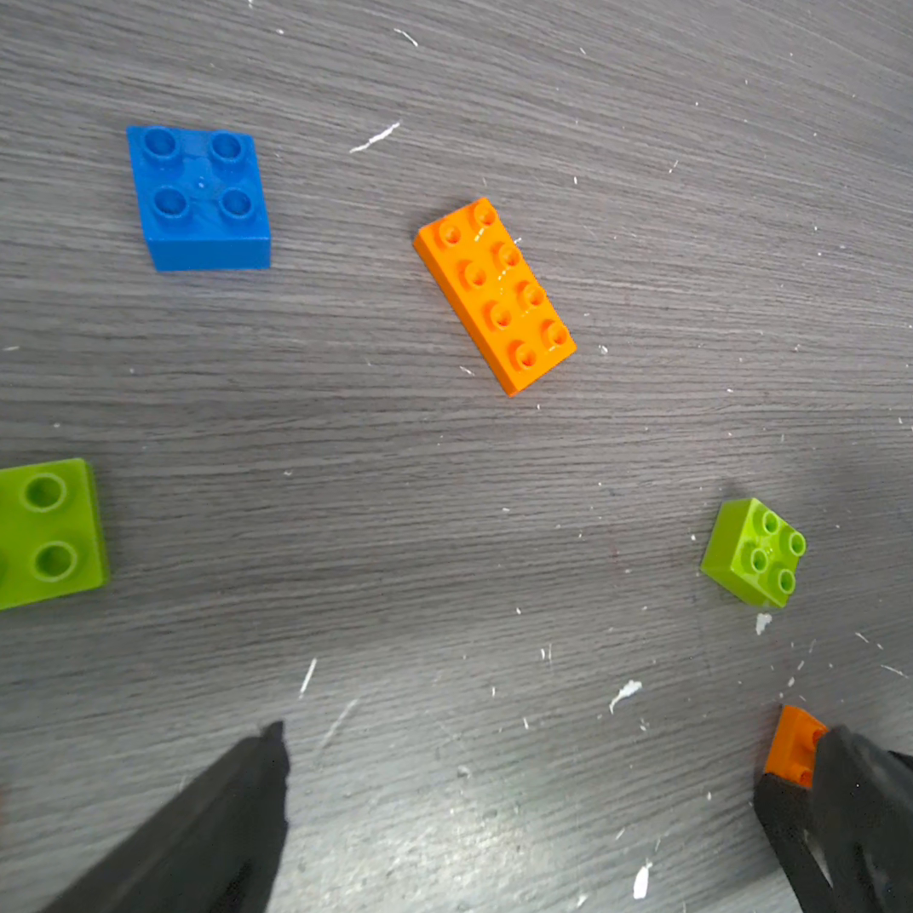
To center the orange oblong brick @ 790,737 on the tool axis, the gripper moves 10.4 cm right and 11.9 cm down.
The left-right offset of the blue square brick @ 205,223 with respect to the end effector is 9.4 cm left.
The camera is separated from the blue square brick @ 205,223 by 16.1 cm.
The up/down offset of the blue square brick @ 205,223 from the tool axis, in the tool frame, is 6.9 cm up.
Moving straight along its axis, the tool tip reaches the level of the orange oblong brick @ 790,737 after 9.8 cm.
